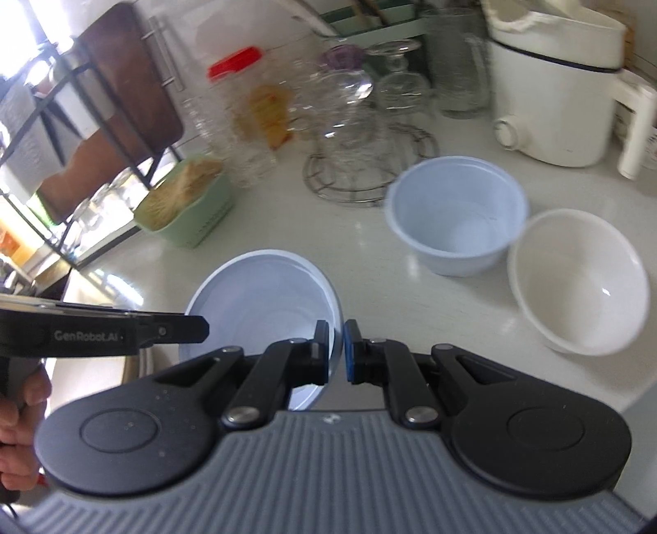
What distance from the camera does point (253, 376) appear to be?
0.236ft

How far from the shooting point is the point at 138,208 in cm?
37.8

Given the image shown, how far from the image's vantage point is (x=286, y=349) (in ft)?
0.305

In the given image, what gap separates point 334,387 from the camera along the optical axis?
21.2 cm

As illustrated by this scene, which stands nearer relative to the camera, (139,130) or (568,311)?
(568,311)

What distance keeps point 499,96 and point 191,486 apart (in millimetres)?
398

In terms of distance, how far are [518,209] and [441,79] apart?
247mm

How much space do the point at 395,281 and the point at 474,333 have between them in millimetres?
82

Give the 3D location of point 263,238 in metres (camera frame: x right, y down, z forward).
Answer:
(-0.078, -0.016, 0.342)

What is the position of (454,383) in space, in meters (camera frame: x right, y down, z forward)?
(0.031, 0.034, 0.068)

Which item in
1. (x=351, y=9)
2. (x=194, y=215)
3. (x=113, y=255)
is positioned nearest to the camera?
(x=194, y=215)

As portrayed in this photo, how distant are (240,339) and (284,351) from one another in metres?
0.107

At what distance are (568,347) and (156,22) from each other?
0.643 metres

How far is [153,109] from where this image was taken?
399mm

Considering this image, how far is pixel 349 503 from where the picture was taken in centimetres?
3.3

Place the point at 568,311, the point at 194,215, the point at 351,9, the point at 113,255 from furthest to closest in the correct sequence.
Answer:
the point at 113,255, the point at 351,9, the point at 194,215, the point at 568,311

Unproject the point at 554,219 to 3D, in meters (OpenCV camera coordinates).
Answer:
(0.175, -0.025, 0.190)

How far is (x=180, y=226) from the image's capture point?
1.074 ft

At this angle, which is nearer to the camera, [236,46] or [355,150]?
[355,150]

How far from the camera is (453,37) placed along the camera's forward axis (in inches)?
11.34

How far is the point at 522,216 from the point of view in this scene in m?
0.201
